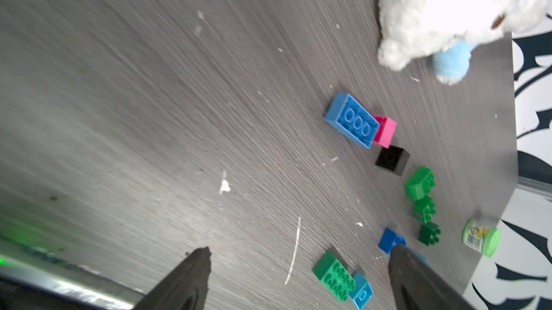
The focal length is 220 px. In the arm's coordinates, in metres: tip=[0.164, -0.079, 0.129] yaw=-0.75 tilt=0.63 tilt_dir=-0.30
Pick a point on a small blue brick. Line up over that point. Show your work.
Small blue brick: pixel (351, 119)
Where the gripper would land: (225, 174)
Error right in the image ≈ 0.129 m
Error up in the image ≈ 0.039 m
Image right, in the arm's axes = (cos(yaw), sin(yaw)) = (cos(-0.75), sin(-0.75)) = (0.732, -0.682)
Image up, in the arm's axes = (-sin(yaw), cos(yaw)) = (0.682, 0.732)
Move = error right · image right + error up · image up = 0.129 · (0.732, -0.682) + 0.039 · (0.682, 0.732) = (0.121, -0.059) m
New position = tip + move = (0.164, -0.079) + (0.121, -0.059) = (0.285, -0.138) m
Distance to move = √(0.121² + (-0.059)²) = 0.135 m
Lined up before moving (within 0.02 m)? 0.135 ≥ 0.02, so no
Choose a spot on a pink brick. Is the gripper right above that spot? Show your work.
Pink brick: pixel (383, 139)
Where the gripper would land: (225, 174)
Error right in the image ≈ 0.175 m
Error up in the image ≈ 0.015 m
Image right, in the arm's axes = (cos(yaw), sin(yaw)) = (cos(-0.75), sin(-0.75)) = (0.732, -0.682)
Image up, in the arm's axes = (-sin(yaw), cos(yaw)) = (0.682, 0.732)
Move = error right · image right + error up · image up = 0.175 · (0.732, -0.682) + 0.015 · (0.682, 0.732) = (0.138, -0.108) m
New position = tip + move = (0.164, -0.079) + (0.138, -0.108) = (0.302, -0.187) m
Distance to move = √(0.138² + (-0.108)²) = 0.175 m
Lined up (within 0.02 m)? 0.175 ≥ 0.02, so no
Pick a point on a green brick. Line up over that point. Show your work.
Green brick: pixel (331, 273)
Where the gripper would land: (225, 174)
Error right in the image ≈ 0.115 m
Error up in the image ≈ -0.139 m
Image right, in the arm's axes = (cos(yaw), sin(yaw)) = (cos(-0.75), sin(-0.75)) = (0.732, -0.682)
Image up, in the arm's axes = (-sin(yaw), cos(yaw)) = (0.682, 0.732)
Move = error right · image right + error up · image up = 0.115 · (0.732, -0.682) + (-0.139) · (0.682, 0.732) = (-0.011, -0.180) m
New position = tip + move = (0.164, -0.079) + (-0.011, -0.180) = (0.153, -0.259) m
Distance to move = √((-0.011)² + (-0.180)²) = 0.180 m
Lined up before moving (within 0.02 m)? 0.180 ≥ 0.02, so no
